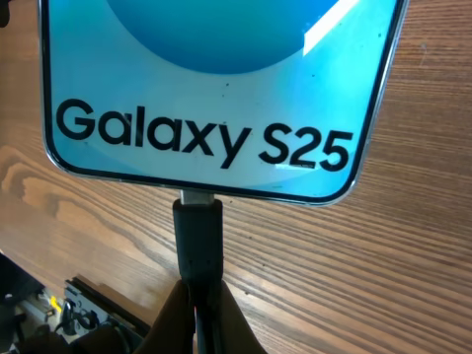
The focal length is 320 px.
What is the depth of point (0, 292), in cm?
220.6
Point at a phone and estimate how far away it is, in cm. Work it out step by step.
Location: (212, 95)
Opposite edges: (43, 102), (379, 102)
Apparent span = 379 - 43 = 336 px
True span ≈ 7.1 cm
Distance = focal length * true span / apparent span = 320 * 7.1 / 336 = 6.8 cm
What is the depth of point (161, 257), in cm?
41.2
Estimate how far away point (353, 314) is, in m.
0.279
